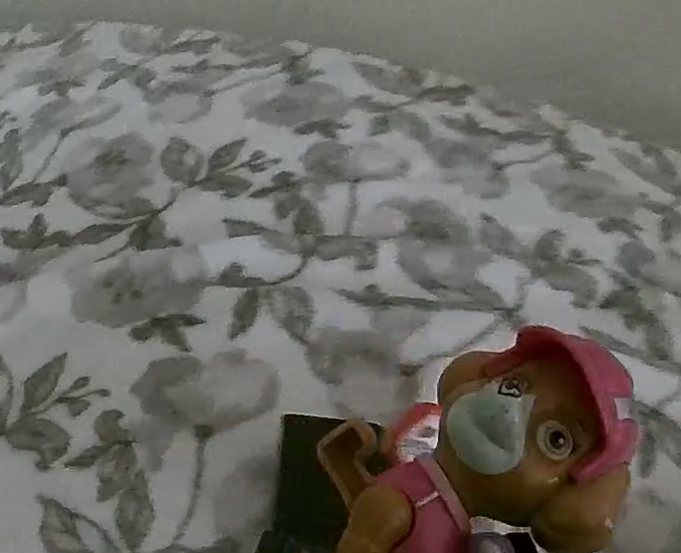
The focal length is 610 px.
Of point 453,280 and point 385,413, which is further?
point 453,280

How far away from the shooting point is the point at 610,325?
32.2cm

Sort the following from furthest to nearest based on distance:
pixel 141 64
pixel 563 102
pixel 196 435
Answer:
1. pixel 563 102
2. pixel 141 64
3. pixel 196 435

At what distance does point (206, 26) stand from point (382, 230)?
0.304 meters

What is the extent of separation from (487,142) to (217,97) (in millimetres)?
195

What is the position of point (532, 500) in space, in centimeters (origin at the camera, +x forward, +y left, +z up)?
(9.7, -3.3, -3.8)

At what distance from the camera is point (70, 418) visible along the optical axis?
259mm

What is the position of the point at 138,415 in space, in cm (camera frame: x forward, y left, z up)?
(26.4, 9.3, -6.0)

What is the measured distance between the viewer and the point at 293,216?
353 millimetres

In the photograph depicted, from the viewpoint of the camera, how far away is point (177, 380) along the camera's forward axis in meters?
0.278

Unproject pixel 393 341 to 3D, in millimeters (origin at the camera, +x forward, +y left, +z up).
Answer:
(294, -26, -31)

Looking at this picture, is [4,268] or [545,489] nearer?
[545,489]

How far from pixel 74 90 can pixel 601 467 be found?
1.514 feet

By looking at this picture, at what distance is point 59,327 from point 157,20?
354 mm

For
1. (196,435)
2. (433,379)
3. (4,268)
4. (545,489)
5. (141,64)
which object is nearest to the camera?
(545,489)

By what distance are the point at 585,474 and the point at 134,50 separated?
496 mm

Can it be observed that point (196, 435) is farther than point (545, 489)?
Yes

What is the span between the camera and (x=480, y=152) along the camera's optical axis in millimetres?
411

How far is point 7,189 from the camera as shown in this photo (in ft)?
1.178

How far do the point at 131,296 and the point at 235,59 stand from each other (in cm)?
24.9

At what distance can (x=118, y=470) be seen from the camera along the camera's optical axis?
246 mm

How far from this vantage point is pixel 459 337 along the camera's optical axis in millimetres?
294

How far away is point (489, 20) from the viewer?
0.467 metres
